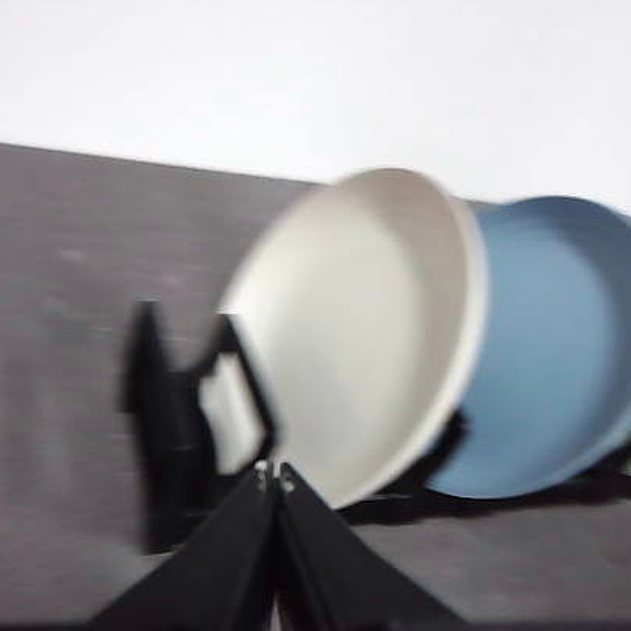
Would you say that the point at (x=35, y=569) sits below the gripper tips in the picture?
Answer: yes
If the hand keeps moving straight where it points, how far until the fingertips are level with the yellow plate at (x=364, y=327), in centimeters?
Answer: 27.4
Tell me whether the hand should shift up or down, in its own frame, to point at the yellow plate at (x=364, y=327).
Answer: down
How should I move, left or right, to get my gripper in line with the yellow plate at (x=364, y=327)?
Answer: right
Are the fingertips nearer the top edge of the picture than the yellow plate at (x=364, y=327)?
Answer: no
